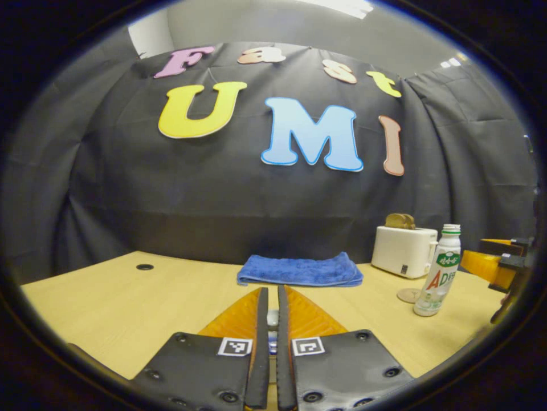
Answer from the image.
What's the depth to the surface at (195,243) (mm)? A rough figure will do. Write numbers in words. five hundred sixty-three millimetres
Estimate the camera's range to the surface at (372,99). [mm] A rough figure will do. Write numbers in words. six hundred forty-one millimetres
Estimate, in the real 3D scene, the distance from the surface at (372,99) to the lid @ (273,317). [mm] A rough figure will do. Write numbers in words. nine hundred ninety-two millimetres
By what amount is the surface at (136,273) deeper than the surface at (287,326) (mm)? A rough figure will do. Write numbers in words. two hundred ninety-four millimetres
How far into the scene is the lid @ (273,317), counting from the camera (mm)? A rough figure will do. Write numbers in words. eighty-four millimetres
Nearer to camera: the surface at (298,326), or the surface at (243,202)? the surface at (298,326)
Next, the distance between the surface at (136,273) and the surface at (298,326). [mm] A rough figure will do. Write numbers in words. five hundred twelve millimetres
